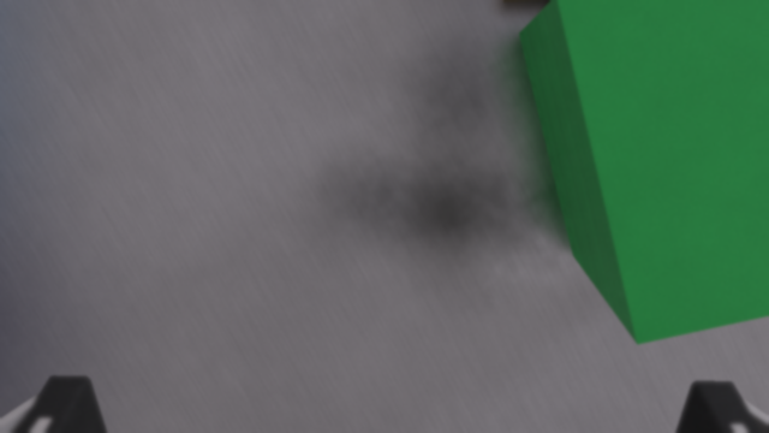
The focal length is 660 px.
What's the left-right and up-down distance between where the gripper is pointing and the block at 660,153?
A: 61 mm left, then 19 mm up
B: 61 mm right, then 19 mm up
B
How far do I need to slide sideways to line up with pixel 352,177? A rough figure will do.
14 mm left
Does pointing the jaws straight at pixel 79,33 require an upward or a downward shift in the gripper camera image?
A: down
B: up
B
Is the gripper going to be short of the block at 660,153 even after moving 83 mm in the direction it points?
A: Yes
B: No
B
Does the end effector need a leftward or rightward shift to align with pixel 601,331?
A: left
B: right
B
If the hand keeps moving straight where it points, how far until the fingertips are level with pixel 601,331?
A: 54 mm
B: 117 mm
B
